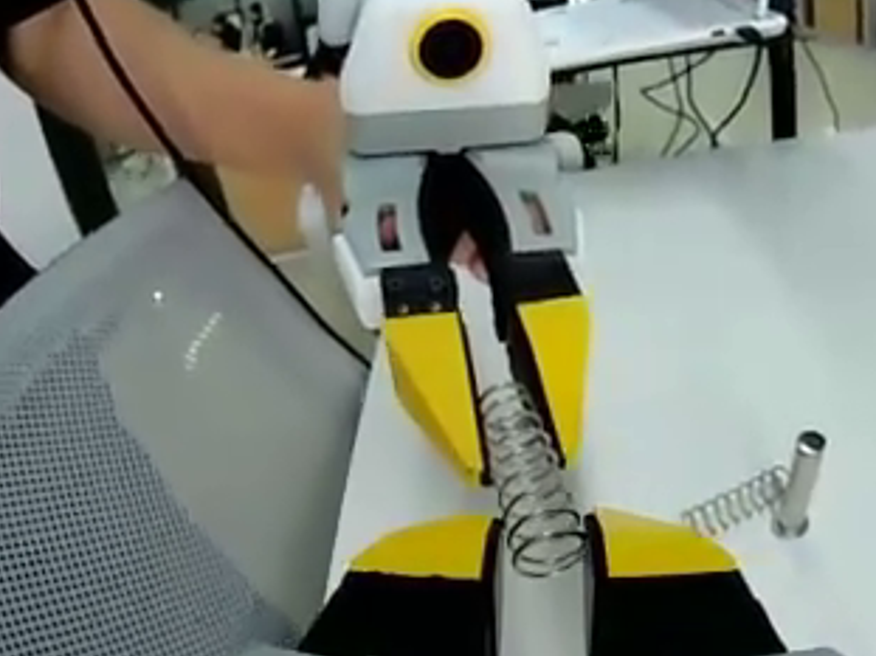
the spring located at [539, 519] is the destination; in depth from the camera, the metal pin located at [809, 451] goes closer
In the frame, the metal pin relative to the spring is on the right.
